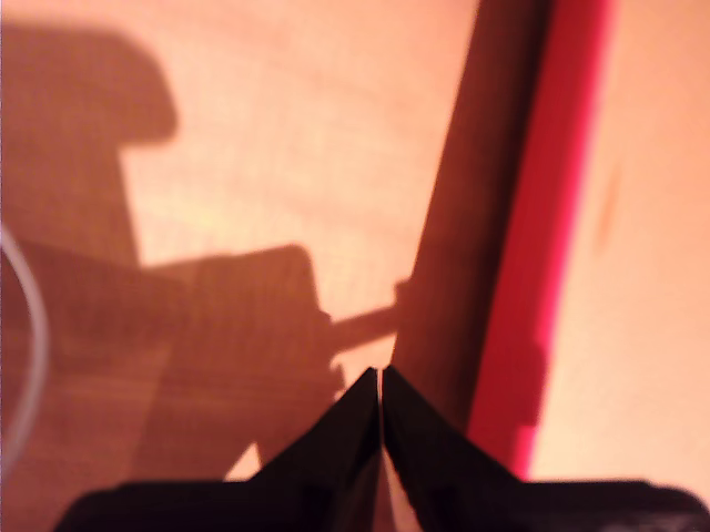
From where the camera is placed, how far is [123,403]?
13.6 centimetres

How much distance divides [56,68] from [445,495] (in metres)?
0.134

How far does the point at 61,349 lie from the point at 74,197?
0.039 meters

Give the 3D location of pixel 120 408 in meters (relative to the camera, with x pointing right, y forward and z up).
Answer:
(-0.066, 0.135, -0.035)

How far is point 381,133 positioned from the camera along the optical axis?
0.180 m

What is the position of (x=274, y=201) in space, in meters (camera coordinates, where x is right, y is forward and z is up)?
(-0.029, 0.159, 0.024)

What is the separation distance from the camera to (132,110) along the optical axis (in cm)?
13.6

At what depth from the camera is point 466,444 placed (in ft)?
0.295

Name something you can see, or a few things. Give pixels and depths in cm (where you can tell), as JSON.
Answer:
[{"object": "white cable", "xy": [34, 354]}, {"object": "wooden table", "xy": [288, 133], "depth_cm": 16.2}]

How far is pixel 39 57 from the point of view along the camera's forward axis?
0.123 metres

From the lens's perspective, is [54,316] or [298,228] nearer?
[54,316]

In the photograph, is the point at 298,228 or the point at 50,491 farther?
the point at 298,228

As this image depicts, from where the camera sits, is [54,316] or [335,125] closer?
[54,316]

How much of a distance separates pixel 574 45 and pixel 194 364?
0.500 ft

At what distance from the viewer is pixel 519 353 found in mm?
144

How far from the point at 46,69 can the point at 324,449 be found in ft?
0.377

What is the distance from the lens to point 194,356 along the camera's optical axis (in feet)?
0.473

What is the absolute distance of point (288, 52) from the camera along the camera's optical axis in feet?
0.531
